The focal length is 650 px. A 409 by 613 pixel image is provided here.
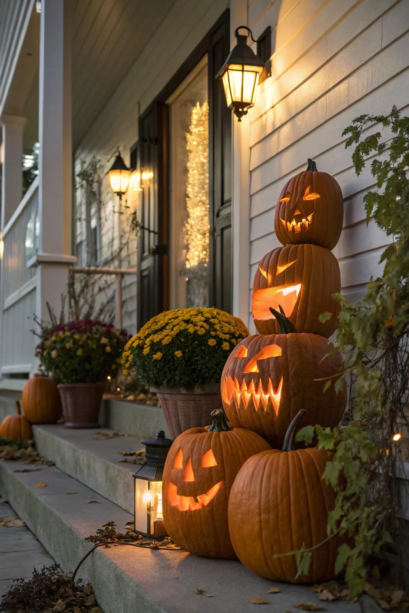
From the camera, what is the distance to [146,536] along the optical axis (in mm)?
2373

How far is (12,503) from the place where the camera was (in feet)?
13.1

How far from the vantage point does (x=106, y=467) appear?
3.22m

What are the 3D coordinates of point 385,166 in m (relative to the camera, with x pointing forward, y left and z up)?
(2.17, -0.60, 0.47)

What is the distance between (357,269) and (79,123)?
7.57 m

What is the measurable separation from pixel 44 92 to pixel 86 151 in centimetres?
441

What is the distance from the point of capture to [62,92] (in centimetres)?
562

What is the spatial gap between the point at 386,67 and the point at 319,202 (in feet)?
1.99

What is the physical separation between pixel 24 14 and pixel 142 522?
6.04 metres

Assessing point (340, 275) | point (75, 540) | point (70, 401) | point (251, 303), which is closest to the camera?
point (75, 540)

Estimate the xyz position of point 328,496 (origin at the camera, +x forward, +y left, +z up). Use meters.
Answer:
(1.87, -0.36, -0.55)

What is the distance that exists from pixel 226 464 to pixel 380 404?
655mm

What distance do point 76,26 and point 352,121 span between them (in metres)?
4.88

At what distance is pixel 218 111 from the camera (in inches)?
194

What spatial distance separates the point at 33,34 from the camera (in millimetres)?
6578

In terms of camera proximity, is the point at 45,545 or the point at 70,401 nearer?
the point at 45,545

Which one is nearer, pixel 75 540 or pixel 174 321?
pixel 75 540

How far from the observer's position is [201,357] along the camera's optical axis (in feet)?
10.3

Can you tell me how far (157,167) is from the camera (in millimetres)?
6398

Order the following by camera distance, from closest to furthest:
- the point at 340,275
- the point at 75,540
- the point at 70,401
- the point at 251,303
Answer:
the point at 75,540, the point at 340,275, the point at 251,303, the point at 70,401

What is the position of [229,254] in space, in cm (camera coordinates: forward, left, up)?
(471, -18, 38)

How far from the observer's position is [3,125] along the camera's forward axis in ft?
29.0

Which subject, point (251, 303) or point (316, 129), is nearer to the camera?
point (316, 129)
